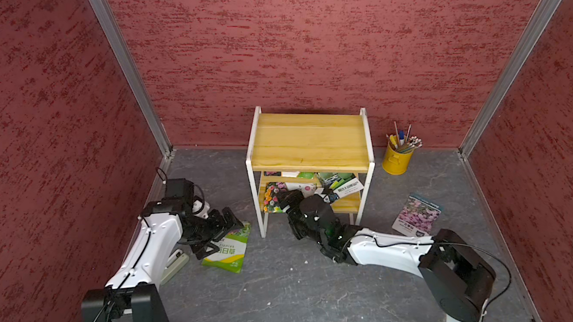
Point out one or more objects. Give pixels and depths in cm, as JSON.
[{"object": "yellow pen cup", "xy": [397, 159], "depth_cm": 108.8}]
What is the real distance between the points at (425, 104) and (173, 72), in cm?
86.6
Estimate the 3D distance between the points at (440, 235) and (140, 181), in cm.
97.3
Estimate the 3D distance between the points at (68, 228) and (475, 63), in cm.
123.4
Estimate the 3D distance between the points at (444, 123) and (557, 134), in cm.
38.9
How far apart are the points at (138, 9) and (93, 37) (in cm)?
14.0
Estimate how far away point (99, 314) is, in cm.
41.4
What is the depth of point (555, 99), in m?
0.836
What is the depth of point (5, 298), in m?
0.595
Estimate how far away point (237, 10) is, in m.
0.861
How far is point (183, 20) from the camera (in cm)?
88.6
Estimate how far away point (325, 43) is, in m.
0.929
